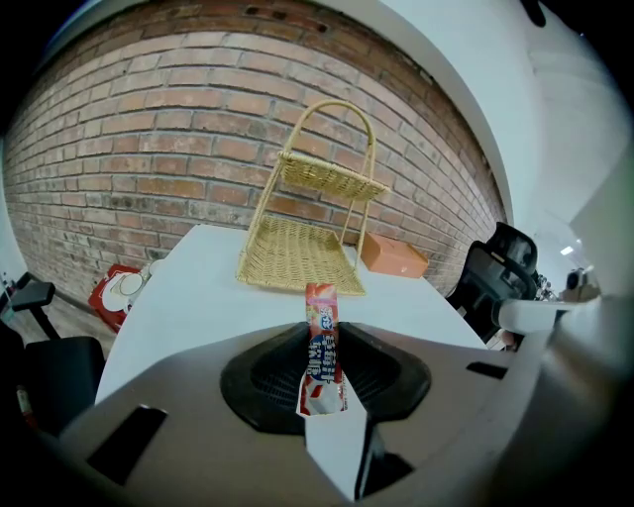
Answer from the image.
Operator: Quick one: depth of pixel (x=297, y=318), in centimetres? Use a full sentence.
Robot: The distance between the lens and pixel (x=297, y=318) is 23.1 centimetres.
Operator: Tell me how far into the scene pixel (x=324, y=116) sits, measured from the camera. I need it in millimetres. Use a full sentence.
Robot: Looking through the camera, pixel (x=324, y=116) is about 306 millimetres away.
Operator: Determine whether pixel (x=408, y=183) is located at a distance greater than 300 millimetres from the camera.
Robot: Yes.
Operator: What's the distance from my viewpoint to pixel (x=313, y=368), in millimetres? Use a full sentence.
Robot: In camera coordinates, pixel (x=313, y=368) has a depth of 94 millimetres.
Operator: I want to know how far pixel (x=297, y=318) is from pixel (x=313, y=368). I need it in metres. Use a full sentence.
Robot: The direct distance between pixel (x=297, y=318) and pixel (x=313, y=368) works out to 0.143 metres.
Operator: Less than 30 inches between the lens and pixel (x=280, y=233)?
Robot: Yes.
